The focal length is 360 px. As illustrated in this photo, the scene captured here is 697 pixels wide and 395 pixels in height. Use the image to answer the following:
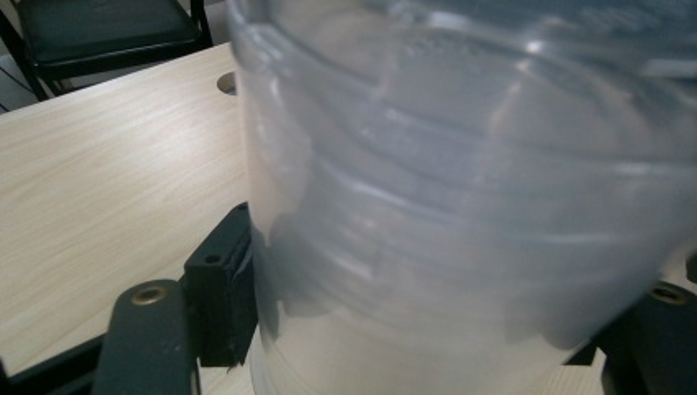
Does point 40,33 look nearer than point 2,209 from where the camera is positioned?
No

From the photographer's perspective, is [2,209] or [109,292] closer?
[109,292]

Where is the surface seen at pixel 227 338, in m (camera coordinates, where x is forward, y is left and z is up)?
(0.070, 0.024, -0.028)

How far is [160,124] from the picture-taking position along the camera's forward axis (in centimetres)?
31.4

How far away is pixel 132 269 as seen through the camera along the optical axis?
0.220 m

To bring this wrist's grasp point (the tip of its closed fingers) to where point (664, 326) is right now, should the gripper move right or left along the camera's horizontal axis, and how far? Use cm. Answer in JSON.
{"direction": "right", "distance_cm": 4.1}

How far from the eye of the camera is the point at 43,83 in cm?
85.1

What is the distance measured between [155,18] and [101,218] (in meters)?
0.956

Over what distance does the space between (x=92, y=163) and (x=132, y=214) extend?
0.068 m

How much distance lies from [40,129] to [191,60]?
0.158 m

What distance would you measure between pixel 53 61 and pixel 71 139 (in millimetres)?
735

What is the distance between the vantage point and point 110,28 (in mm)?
906

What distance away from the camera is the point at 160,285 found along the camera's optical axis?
0.218 feet

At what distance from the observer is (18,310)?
0.648 feet

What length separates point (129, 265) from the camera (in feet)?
0.726

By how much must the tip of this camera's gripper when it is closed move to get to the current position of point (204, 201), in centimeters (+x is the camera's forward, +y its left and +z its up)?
(14.7, 11.5, 0.5)

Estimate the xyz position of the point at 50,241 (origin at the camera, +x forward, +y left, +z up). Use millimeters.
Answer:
(228, 192, -28)

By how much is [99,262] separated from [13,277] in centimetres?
4.5

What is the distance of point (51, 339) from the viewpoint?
189 millimetres

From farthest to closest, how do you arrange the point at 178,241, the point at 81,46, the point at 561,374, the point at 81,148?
the point at 81,46 → the point at 81,148 → the point at 178,241 → the point at 561,374

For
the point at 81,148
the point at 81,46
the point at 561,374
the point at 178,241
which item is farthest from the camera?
the point at 81,46

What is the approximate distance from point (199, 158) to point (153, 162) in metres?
0.035

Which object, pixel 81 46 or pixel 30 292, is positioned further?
pixel 81 46

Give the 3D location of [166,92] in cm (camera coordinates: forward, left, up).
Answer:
(34.6, 17.7, 10.2)

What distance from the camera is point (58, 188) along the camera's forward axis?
0.256 m

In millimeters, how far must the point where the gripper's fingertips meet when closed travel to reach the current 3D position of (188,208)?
188

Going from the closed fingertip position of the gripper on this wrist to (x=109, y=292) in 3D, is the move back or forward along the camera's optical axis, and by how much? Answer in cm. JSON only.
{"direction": "forward", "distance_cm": 9.5}
